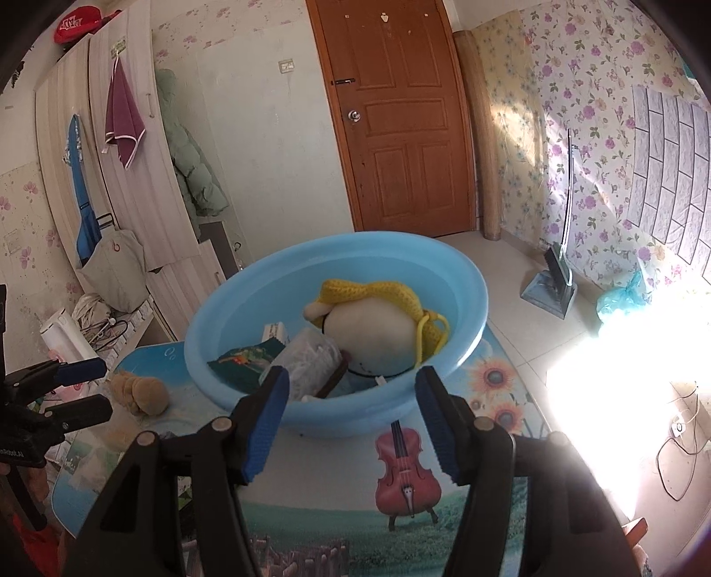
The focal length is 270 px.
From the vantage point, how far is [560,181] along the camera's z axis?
954mm

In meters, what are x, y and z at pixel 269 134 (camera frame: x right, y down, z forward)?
(-0.463, -0.919, 1.269)

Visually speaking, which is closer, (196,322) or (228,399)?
(228,399)

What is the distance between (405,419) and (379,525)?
0.092 metres

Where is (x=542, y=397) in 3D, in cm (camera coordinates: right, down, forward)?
(62.8, 32.1, 70.0)

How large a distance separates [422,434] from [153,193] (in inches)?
39.79

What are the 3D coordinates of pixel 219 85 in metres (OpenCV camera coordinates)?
(-0.742, -1.196, 1.035)

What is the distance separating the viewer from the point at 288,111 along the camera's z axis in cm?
121.7

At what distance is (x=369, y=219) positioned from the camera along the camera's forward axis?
1644 mm

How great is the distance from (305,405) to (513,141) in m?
1.696

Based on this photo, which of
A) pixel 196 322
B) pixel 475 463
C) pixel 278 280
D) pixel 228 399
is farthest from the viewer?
pixel 278 280

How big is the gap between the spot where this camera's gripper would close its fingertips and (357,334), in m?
0.055

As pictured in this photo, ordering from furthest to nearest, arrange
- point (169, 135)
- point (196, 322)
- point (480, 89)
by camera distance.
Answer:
point (480, 89)
point (169, 135)
point (196, 322)

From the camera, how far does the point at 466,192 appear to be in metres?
1.634

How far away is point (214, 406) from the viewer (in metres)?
0.246

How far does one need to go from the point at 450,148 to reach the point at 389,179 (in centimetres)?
46.3

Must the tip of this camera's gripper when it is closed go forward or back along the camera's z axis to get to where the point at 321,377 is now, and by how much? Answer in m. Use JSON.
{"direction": "forward", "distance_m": 0.038}

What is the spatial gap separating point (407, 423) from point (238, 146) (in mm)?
1591

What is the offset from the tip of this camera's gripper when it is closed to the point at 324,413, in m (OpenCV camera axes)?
(-0.014, 0.017, -0.010)

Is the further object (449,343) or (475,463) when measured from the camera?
(449,343)

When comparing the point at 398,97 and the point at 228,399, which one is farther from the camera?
the point at 398,97

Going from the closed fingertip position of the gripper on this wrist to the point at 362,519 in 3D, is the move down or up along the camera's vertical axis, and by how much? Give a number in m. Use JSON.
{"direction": "down", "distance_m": 0.111}

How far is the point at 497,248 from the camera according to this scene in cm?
153.9

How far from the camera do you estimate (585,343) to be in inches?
31.31

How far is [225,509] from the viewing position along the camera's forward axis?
4.4 centimetres

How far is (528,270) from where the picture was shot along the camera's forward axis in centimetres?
127.8

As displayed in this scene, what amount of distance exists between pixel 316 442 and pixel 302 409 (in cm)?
10.2
